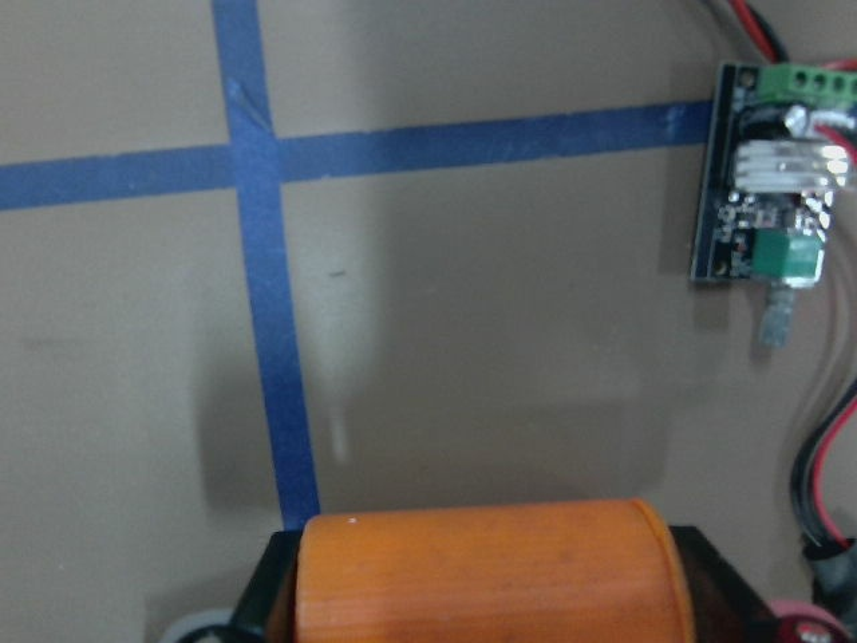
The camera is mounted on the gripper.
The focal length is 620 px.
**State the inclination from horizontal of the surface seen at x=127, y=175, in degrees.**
~0°

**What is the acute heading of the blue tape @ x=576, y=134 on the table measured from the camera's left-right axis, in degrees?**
~6°

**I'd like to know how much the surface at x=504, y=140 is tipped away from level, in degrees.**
~0°

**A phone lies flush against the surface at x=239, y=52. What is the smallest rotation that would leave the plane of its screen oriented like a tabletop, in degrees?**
~0°

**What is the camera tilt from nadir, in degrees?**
~11°

